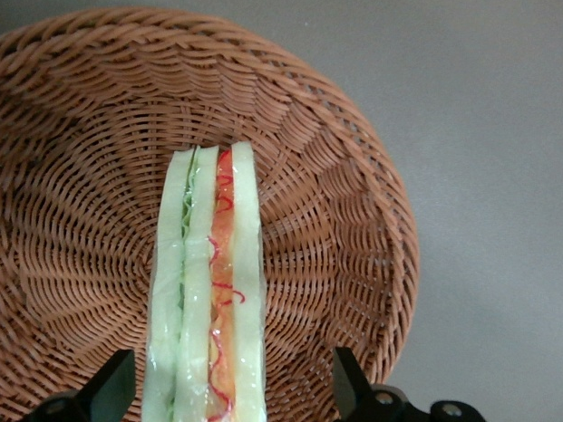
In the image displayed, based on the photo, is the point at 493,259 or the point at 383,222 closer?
the point at 383,222

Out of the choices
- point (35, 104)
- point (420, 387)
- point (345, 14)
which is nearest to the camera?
point (35, 104)

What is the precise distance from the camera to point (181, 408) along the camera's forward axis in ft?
0.449

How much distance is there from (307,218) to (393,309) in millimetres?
76

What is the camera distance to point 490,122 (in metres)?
0.239

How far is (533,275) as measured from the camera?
27.1cm

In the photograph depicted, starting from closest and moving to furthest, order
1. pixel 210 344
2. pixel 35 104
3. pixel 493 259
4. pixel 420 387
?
pixel 210 344
pixel 35 104
pixel 493 259
pixel 420 387

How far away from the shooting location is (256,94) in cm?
18.9

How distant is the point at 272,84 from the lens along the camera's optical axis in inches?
6.91

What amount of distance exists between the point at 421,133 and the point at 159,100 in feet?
0.557

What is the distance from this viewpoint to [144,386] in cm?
14.2

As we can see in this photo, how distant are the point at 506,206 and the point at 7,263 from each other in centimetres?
34.7

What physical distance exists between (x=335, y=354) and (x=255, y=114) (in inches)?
5.42

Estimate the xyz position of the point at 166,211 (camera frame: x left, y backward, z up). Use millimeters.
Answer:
(55, -168, 0)

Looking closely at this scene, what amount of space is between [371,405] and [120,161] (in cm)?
19.2

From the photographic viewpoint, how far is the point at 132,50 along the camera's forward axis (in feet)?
0.560

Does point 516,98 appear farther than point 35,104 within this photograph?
Yes

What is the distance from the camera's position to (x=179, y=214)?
0.166 metres

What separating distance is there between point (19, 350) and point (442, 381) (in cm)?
32.1

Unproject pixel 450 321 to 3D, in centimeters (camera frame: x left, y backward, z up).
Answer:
(-13.5, -27.8, -8.8)

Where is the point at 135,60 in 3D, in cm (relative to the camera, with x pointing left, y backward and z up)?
(7.4, -17.8, 7.6)

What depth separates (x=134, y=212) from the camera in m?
0.226

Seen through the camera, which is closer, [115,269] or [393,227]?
[393,227]
